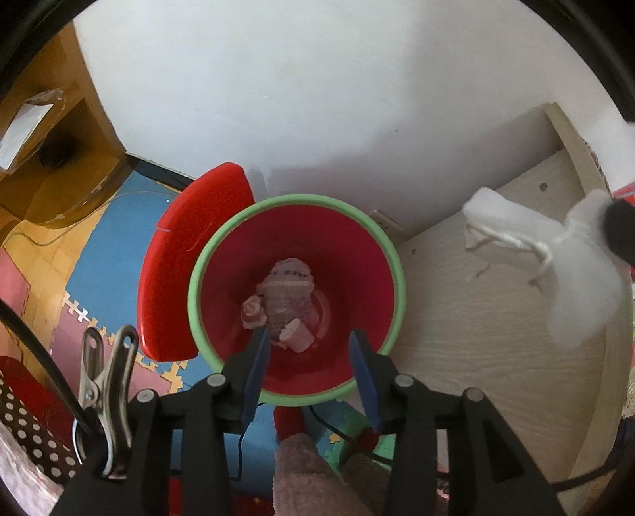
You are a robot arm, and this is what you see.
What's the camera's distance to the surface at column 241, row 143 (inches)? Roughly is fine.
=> 17 inches
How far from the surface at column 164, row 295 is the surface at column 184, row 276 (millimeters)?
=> 42 millimeters
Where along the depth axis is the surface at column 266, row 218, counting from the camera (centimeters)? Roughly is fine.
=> 32 centimeters
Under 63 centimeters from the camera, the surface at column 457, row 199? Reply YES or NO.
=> YES
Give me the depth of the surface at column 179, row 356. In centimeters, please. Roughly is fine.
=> 29 centimeters
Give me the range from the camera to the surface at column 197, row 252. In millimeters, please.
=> 307 millimeters
